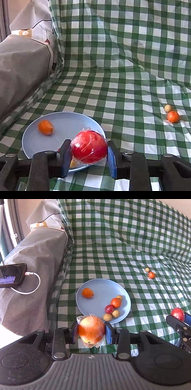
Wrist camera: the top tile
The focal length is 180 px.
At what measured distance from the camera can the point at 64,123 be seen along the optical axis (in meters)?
0.46

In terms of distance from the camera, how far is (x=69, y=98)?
57.4cm

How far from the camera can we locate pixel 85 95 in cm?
59.6

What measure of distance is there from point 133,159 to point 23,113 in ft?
1.53

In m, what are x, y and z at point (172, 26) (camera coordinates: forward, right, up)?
(0.630, 0.314, 0.285)

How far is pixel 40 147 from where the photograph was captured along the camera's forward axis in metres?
0.38

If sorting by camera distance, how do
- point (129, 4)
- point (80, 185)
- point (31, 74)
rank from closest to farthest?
point (80, 185)
point (31, 74)
point (129, 4)

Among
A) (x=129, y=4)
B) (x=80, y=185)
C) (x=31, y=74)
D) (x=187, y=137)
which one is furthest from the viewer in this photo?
(x=129, y=4)

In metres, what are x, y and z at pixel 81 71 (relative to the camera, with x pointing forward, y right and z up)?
(0.716, -0.059, 0.097)

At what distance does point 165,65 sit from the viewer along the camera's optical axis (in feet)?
2.26

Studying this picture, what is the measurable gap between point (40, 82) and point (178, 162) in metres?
0.57

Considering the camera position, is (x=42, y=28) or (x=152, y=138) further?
(x=42, y=28)

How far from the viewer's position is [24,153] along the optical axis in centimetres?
35.7

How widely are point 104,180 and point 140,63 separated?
515mm

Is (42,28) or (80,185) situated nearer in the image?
(80,185)

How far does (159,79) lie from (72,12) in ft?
1.48

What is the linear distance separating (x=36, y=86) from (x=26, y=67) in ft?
0.27

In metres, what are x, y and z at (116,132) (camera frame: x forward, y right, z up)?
(0.455, 0.056, -0.095)

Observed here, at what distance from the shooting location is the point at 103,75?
69.7 centimetres

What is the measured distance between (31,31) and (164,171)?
781 mm

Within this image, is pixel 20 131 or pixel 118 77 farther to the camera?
pixel 118 77

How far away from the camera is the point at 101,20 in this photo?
68.2 cm

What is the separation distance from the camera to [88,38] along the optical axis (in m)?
0.71
